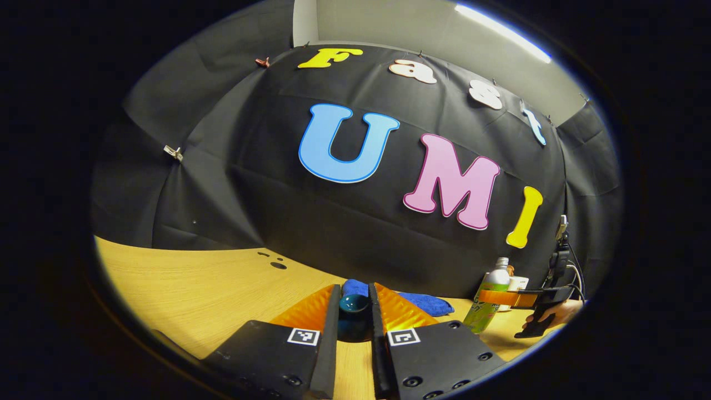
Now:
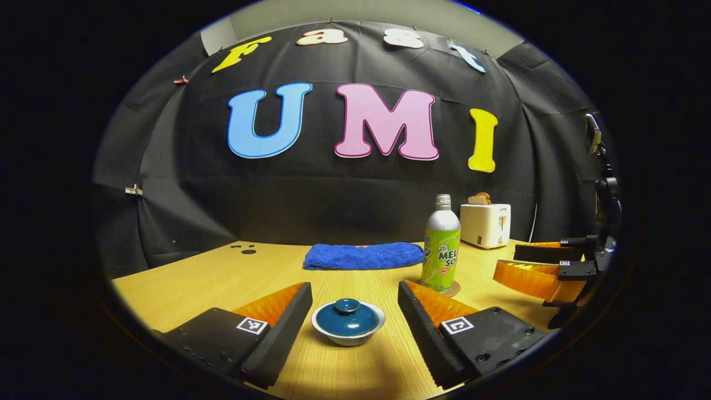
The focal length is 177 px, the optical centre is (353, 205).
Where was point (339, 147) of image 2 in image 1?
[408, 197]
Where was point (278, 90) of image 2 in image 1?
[365, 116]
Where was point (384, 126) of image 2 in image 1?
[452, 189]
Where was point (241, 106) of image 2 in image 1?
[324, 118]
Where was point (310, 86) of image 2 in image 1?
[397, 124]
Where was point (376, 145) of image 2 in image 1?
[440, 205]
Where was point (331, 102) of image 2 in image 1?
[412, 148]
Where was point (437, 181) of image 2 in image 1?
[476, 249]
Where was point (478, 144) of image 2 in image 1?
[520, 221]
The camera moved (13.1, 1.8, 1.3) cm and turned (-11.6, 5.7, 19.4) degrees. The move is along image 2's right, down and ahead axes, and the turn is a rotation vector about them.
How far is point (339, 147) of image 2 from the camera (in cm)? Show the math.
Same point in image 1: (408, 197)
Lens distortion: too large to triangulate
Depth ≈ 55.4 cm
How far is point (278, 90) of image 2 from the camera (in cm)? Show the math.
Same point in image 1: (365, 116)
Lens distortion: too large to triangulate
Depth ≈ 50.7 cm
